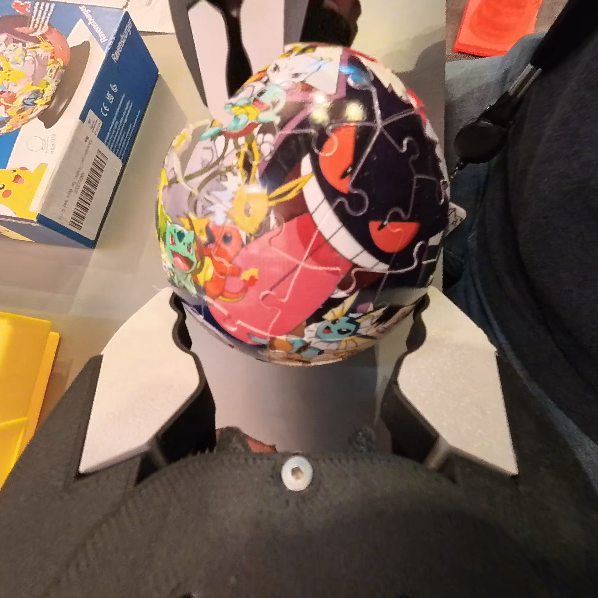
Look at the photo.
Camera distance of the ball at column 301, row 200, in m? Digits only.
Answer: 0.066
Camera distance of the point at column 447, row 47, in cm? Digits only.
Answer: 111.6
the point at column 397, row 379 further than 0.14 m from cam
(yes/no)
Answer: no
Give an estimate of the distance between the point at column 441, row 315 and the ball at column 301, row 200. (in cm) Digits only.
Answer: 7.0
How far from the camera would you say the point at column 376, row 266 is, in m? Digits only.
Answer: 0.074
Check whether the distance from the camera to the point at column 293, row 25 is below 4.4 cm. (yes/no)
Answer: no
